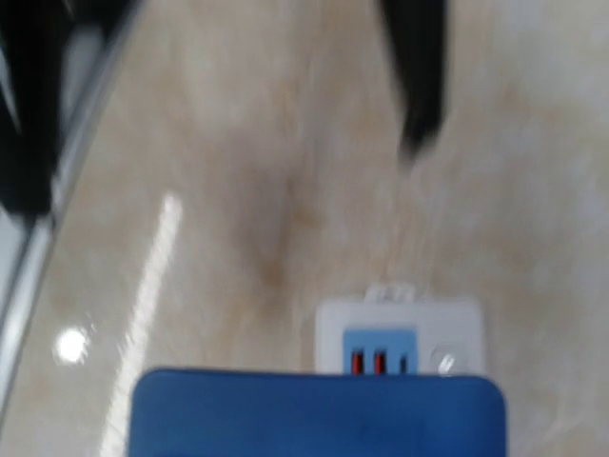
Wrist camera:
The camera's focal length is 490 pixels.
In three-dimensional space, how far apart are pixel column 506, row 248 and pixel column 35, row 354? A rough figure will do. Tell me briefly.
Close to 27 cm.
I need to know: is pixel column 391, row 273 over 10 cm from the camera?
yes
Under 50 cm from the camera, pixel column 506, row 248?
yes
Is it the case that pixel column 500, row 22 is closer to the camera than pixel column 487, row 247?
no
Of pixel column 169, row 433 and pixel column 35, row 354, which one is farther from the camera? Tell me briefly.
Pixel column 35, row 354 is more distant.
